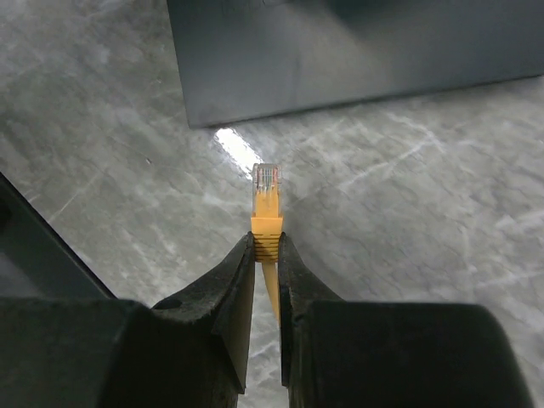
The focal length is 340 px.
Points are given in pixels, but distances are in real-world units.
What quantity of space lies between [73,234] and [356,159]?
6.93 inches

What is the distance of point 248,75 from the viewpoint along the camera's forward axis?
16.5cm

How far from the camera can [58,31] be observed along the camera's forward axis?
0.597 ft

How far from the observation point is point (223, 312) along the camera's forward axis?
0.230 ft

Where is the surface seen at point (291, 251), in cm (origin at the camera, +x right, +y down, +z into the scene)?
(0.5, 1.8, 12.2)

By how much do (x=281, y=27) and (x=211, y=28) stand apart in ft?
0.115

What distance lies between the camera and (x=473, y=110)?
15.4 cm

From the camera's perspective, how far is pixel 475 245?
16.6 cm

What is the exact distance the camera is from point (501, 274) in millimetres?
166

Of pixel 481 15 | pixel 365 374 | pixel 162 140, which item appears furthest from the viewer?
pixel 162 140

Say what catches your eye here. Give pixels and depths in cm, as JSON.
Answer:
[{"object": "orange plug", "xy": [266, 201], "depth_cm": 13.9}, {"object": "box", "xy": [340, 51], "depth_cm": 15.5}]

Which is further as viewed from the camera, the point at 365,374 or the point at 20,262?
the point at 20,262

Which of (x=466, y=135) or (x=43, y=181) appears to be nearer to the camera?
(x=466, y=135)

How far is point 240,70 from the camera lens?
0.165m

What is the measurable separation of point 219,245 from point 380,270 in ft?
0.293

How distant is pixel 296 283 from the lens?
0.091m

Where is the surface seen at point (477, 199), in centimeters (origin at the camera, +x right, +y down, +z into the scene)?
(9.7, -0.1, 16.1)

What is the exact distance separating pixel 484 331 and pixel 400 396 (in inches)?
0.43
